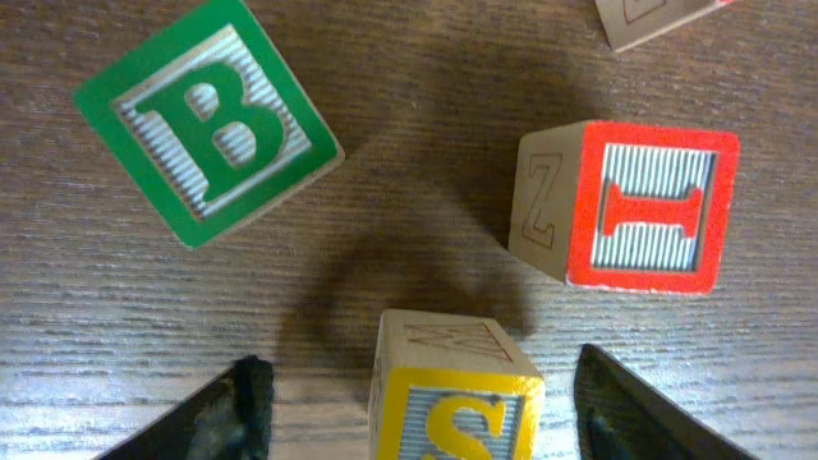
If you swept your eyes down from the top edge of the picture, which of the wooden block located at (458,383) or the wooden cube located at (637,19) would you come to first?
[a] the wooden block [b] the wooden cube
[b]
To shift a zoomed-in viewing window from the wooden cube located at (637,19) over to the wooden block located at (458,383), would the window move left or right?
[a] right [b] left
[b]
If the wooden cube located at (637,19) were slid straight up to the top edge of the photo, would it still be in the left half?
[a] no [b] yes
[a]
